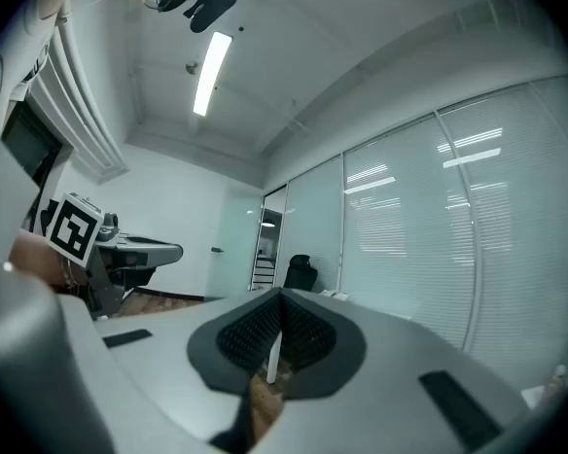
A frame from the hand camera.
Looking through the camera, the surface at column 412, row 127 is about ninety-three centimetres away.
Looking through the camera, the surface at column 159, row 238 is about two hundred twelve centimetres away.
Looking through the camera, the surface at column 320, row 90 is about one hundred sixty-six centimetres away.
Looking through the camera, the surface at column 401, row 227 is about ninety-seven centimetres away.
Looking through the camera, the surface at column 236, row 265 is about two hundred eighty-four centimetres away.
